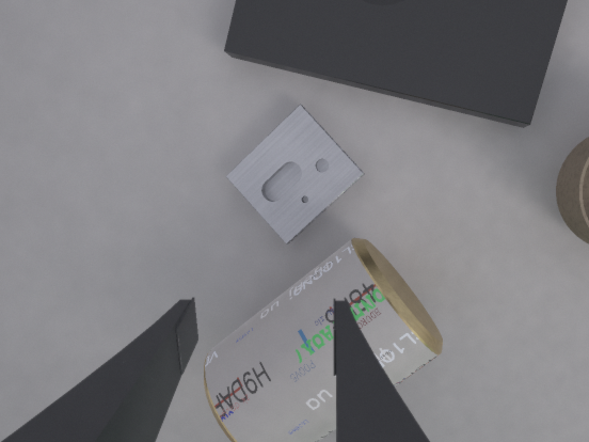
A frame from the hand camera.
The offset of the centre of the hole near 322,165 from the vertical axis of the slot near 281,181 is 1.0 inches.
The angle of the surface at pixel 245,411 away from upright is 83 degrees.
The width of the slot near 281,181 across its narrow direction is 0.5 inches.
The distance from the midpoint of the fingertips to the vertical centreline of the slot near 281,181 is 2.0 inches.
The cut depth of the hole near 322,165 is 0.2 inches.
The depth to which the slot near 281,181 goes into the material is 0.3 inches.
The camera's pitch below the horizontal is 78 degrees.
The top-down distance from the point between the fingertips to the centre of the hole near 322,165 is 2.1 inches.
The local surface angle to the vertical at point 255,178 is 90 degrees.
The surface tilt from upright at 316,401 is 71 degrees.
